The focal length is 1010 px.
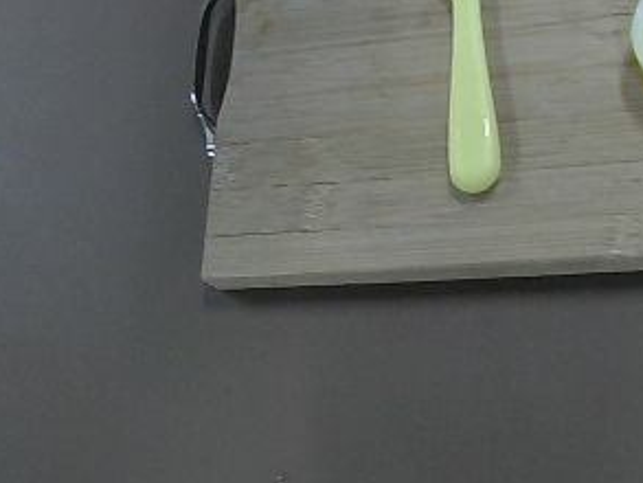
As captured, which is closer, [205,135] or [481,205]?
[481,205]

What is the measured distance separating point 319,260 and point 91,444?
0.450 feet

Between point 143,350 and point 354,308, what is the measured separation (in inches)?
4.06

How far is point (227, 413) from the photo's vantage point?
1.480 ft

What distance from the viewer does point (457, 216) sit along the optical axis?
423 mm

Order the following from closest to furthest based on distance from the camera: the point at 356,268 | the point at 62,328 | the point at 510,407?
the point at 510,407
the point at 356,268
the point at 62,328

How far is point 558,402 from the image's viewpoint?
400 mm

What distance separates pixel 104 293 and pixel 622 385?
0.246m

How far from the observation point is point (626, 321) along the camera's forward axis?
400 millimetres

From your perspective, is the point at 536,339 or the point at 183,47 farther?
the point at 183,47

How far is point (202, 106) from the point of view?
50.6cm

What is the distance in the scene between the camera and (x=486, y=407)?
1.345ft

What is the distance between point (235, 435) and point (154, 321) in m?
0.070

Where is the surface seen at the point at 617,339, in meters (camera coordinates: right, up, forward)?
(0.119, -0.039, 0.399)

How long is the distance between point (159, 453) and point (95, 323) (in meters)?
0.073

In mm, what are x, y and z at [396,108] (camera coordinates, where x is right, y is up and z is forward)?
(33, 59, 449)

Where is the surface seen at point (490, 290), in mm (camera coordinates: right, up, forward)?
(72, -21, 425)

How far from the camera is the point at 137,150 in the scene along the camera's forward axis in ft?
1.684

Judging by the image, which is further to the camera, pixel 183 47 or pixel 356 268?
pixel 183 47

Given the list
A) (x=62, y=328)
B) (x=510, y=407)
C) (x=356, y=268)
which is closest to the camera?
(x=510, y=407)

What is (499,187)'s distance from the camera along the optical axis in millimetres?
420

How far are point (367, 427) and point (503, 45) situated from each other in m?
0.175

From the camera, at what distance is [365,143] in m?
0.449
